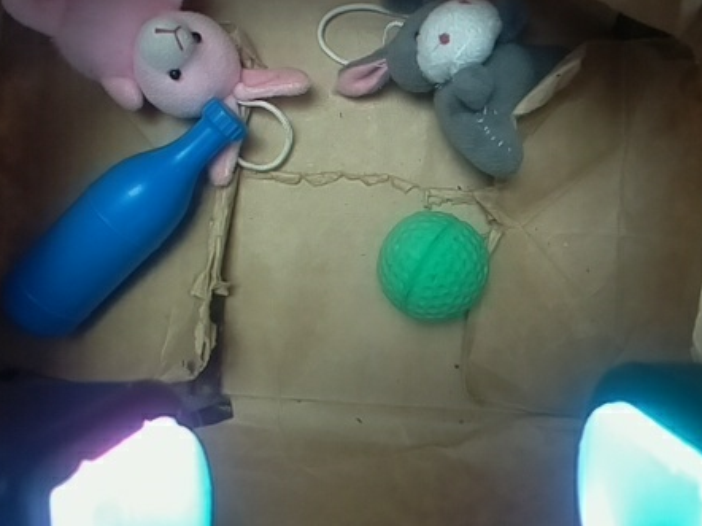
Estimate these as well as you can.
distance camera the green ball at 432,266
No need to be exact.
about 174 mm
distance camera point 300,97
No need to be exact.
about 204 mm
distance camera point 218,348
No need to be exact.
about 212 mm
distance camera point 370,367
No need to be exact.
about 206 mm
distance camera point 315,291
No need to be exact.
about 208 mm
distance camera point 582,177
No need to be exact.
about 200 mm
